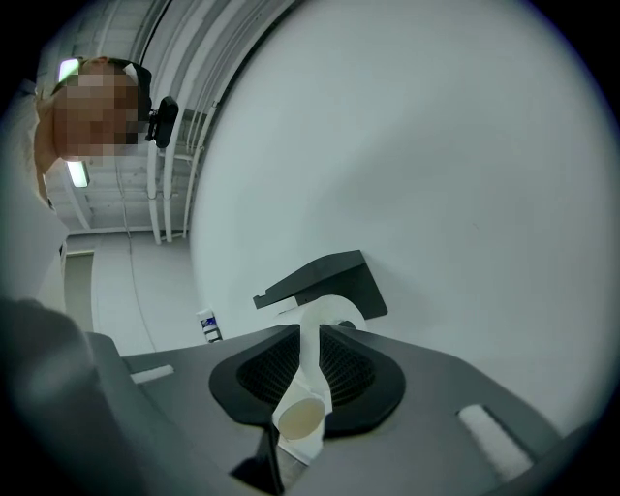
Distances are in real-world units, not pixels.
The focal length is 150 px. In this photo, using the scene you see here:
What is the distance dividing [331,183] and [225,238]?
1.459 feet

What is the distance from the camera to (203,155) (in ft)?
2.695

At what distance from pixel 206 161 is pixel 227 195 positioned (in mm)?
598

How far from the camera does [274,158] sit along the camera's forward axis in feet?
0.892

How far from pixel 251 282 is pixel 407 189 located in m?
0.383

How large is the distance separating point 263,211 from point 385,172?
24.7 centimetres

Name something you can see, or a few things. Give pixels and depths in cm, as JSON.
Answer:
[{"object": "paper", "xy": [311, 339], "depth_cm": 10.3}]

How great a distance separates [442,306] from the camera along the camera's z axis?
4.72 inches

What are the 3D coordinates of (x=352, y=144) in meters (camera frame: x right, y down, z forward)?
(0.054, -0.137, 0.166)

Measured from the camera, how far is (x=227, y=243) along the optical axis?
0.469 metres

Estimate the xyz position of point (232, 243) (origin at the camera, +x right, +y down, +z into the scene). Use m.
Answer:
(-0.253, -0.016, 0.437)

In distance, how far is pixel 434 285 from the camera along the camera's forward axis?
12.5 cm

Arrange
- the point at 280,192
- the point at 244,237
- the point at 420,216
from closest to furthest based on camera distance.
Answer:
the point at 420,216
the point at 280,192
the point at 244,237

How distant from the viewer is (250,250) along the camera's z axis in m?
0.360

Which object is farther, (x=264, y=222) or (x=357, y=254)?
(x=264, y=222)

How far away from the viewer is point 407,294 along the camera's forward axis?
14.4 cm

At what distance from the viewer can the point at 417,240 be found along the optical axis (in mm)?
134

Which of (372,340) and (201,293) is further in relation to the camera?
(201,293)
